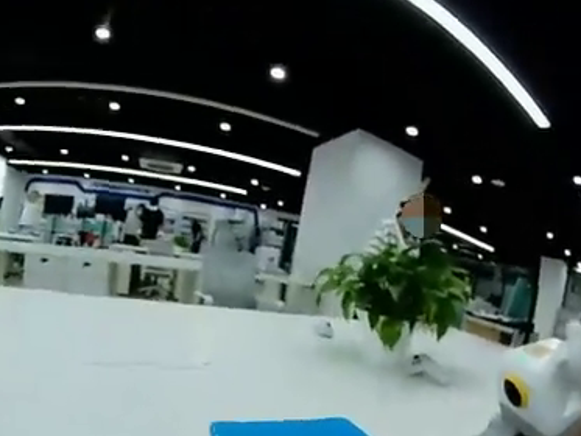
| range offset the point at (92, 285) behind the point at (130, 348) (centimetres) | 163.3 |
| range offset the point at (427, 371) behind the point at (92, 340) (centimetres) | 12.6 |
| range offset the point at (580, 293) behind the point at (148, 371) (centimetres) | 333.9 |
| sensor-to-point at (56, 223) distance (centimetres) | 418.4 |
